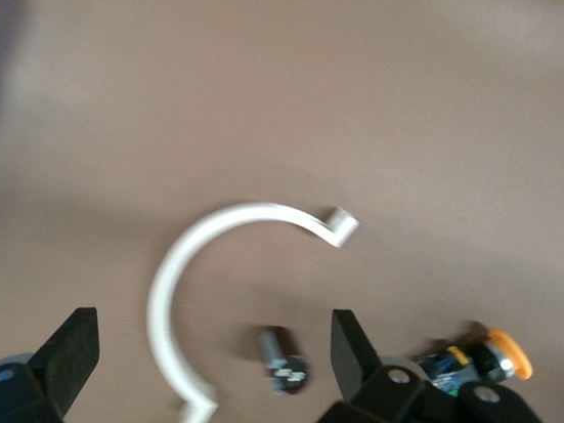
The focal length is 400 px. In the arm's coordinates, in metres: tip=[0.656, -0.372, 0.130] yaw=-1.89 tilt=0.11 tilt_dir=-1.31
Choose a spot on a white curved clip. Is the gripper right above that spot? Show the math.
White curved clip: at (199, 394)
Going straight down, the gripper lands at: (209, 258)
Offset right in the picture ≈ -0.009 m
Offset up in the picture ≈ -0.097 m
Picture right, in the arm's axes = (cos(yaw), sin(yaw)) = (cos(-1.89), sin(-1.89)) = (-0.314, -0.949)
Picture up, in the arm's axes = (-sin(yaw), cos(yaw)) = (0.949, -0.314)
Move = offset right × picture right + offset up × picture up = -0.009 × (-0.314, -0.949) + (-0.097) × (0.949, -0.314) = (-0.089, 0.039) m
Goal = tip + move = (0.656, -0.372) + (-0.089, 0.039) = (0.567, -0.333) m
Length of the move = √((-0.089)² + 0.039²) = 0.097 m
Lined up (within 0.02 m)? 0.097 ≥ 0.02, so no
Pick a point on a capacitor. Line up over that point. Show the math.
Capacitor: at (288, 367)
Going straight down, the gripper lands at: (209, 258)
Offset right in the picture ≈ 0.052 m
Offset up in the picture ≈ -0.067 m
Picture right, in the arm's axes = (cos(yaw), sin(yaw)) = (cos(-1.89), sin(-1.89)) = (-0.314, -0.949)
Picture up, in the arm's axes = (-sin(yaw), cos(yaw)) = (0.949, -0.314)
Move = offset right × picture right + offset up × picture up = 0.052 × (-0.314, -0.949) + (-0.067) × (0.949, -0.314) = (-0.080, -0.028) m
Goal = tip + move = (0.656, -0.372) + (-0.080, -0.028) = (0.576, -0.400) m
Length of the move = √((-0.080)² + (-0.028)²) = 0.085 m
Lined up already (within 0.02 m)? 0.085 ≥ 0.02, so no
